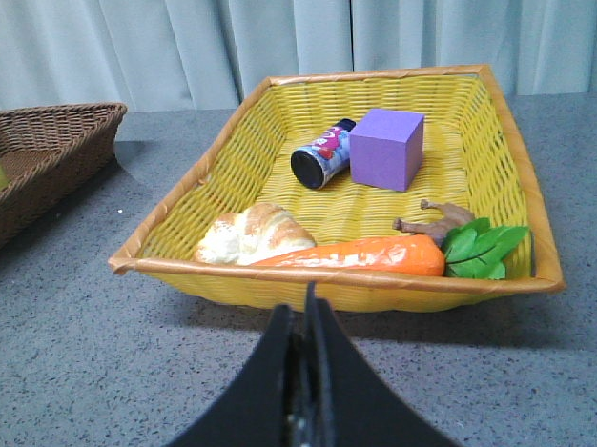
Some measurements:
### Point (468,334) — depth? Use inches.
about 12.7 in

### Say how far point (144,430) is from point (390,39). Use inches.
about 24.0 in

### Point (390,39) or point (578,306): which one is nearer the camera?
point (578,306)

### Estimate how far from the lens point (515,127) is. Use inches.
about 16.6 in

